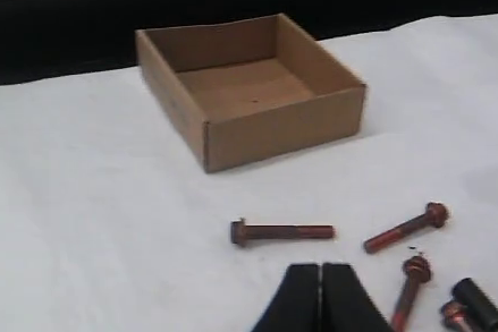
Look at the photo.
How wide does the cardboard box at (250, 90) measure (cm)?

roughly 17.1 cm

